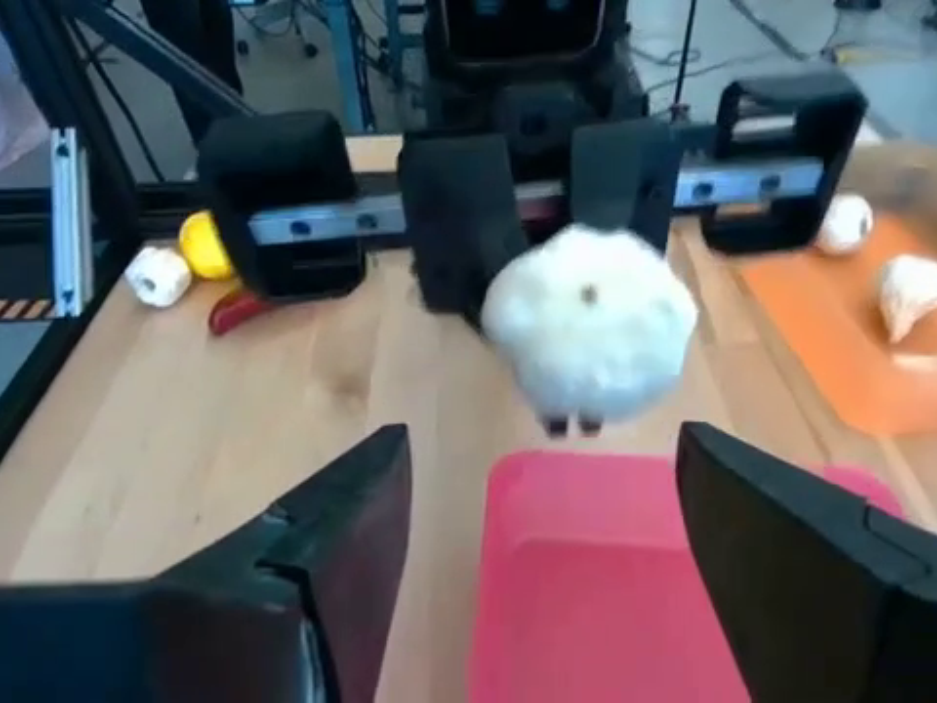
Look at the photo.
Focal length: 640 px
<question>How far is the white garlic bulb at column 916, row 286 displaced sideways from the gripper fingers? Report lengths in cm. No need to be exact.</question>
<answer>29 centimeters right</answer>
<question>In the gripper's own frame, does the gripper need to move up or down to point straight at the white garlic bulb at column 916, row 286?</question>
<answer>down</answer>
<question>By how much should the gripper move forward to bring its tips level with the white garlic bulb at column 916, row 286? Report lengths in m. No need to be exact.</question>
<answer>0.33 meters</answer>
